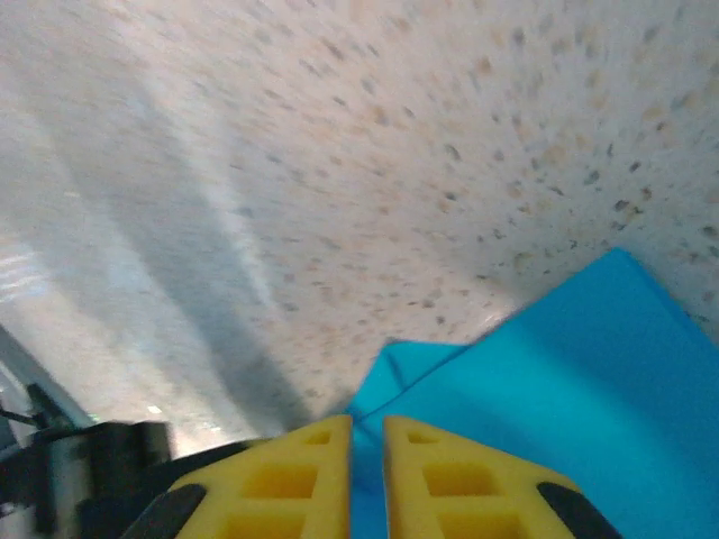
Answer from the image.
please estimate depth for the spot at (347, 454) 7.8cm
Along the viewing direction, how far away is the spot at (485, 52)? 9.4cm
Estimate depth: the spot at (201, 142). 16.3cm
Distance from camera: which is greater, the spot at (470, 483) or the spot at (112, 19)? the spot at (112, 19)
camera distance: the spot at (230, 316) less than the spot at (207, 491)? no
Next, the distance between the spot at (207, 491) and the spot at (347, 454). 2.5cm
